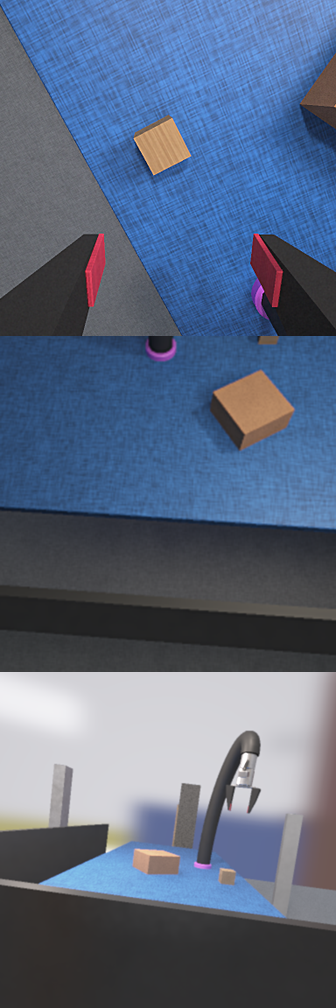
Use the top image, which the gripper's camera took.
Which is the more faraway one, the point at (65, 112) or the point at (206, 318)?
A: the point at (206, 318) B: the point at (65, 112)
Answer: A
Is the cube located at (161, 144) more distant from the camera than 54 cm?
A: No B: Yes
Answer: A
Determine whether the point at (9, 33) or the point at (186, 179) is closer to the camera.
A: the point at (186, 179) B: the point at (9, 33)
Answer: A
How far from the camera would you say the point at (117, 291) is?
A: 65.6 cm B: 656.3 cm C: 141.4 cm D: 304.6 cm
Answer: C
